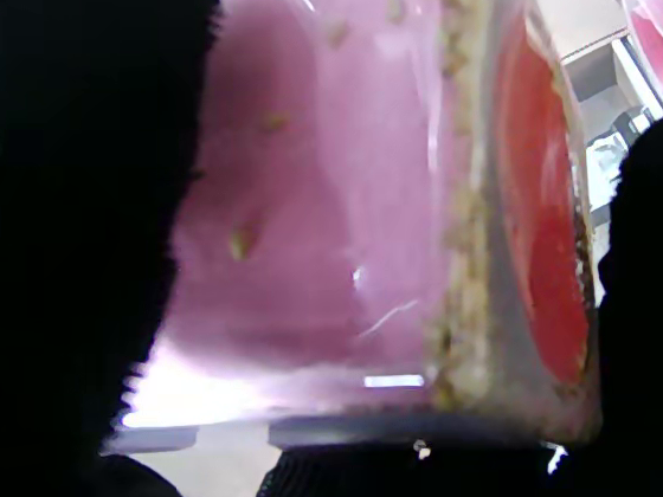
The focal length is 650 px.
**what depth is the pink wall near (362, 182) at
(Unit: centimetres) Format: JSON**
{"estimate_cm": 7.2}

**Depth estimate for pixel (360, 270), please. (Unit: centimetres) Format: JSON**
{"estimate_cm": 7.1}

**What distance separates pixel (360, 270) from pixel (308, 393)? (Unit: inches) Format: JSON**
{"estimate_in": 0.6}

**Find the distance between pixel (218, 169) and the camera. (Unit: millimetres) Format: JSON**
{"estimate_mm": 81}

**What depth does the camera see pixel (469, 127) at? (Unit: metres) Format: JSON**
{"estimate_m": 0.068}

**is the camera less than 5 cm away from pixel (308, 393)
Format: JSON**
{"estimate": false}

